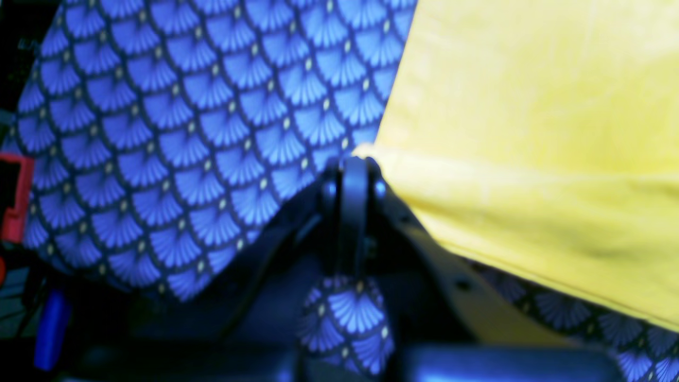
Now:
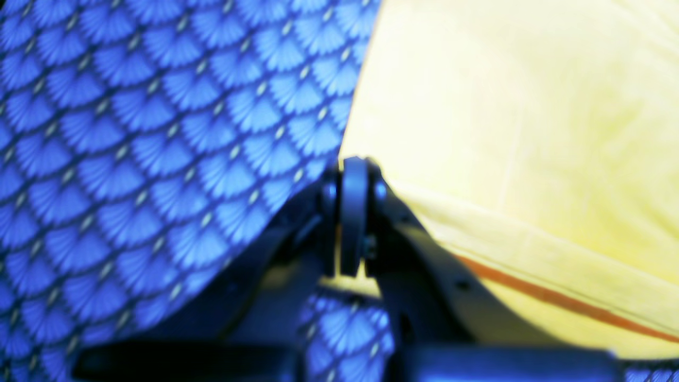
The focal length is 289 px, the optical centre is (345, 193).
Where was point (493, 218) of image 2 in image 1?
[582, 67]
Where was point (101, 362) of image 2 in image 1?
on the gripper
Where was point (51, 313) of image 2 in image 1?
[185, 143]
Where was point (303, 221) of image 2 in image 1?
on the gripper
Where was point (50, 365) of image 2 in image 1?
[184, 184]
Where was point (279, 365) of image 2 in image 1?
on the gripper
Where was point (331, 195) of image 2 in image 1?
on the gripper
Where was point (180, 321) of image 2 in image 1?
on the gripper
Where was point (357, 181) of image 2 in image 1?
moved
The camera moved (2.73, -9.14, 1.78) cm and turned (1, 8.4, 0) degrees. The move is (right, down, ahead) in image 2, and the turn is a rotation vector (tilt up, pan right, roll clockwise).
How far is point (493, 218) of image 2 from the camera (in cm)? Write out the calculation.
In image 1: (582, 67)
Lens distortion: small
Corrected for the turn = (582, 67) rotated by (-1, -8.4, 0) degrees = (517, 85)
Shift in y = 85 - 218 = -133 px
Pixels from centre = 85 - 193 = -108 px
Depth = (focal length * move down - pixels from centre * move ahead) / shift = (289 * (-9.14) - (-108) * 1.78) / (-133) = (-2641.46 - (-192.24)) / (-133) = -2449.22 / (-133) = 18.4 cm
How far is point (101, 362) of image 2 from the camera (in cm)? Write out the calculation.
In image 1: it moves with the camera, so can't triangulate
Depth ~ 4.0 cm
